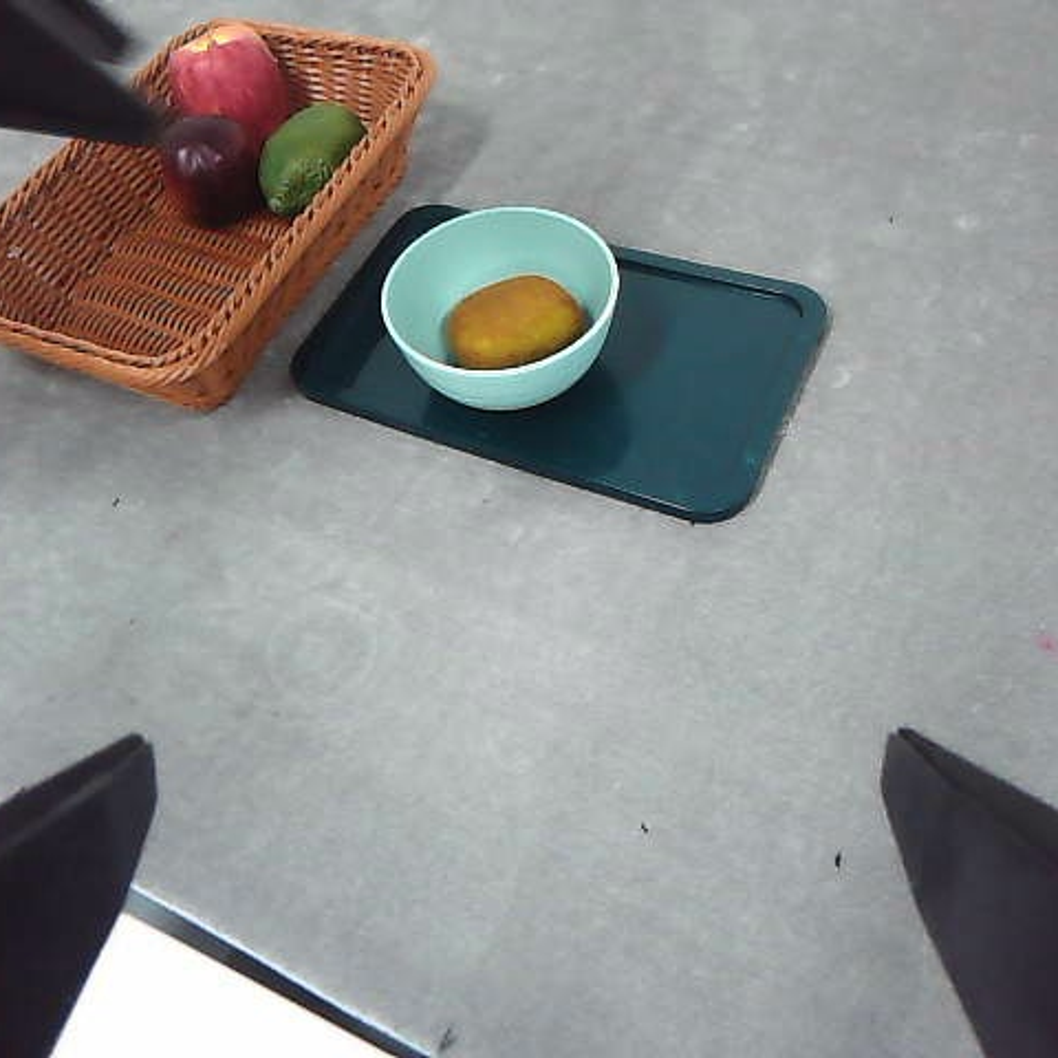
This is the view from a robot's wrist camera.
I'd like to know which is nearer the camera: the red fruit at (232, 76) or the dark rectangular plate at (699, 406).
dark rectangular plate
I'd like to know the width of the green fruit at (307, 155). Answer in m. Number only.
0.044
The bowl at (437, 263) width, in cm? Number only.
12.0
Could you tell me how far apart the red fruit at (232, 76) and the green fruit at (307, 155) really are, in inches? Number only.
3.4
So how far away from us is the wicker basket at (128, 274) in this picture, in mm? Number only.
616
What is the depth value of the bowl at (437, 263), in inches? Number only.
21.0
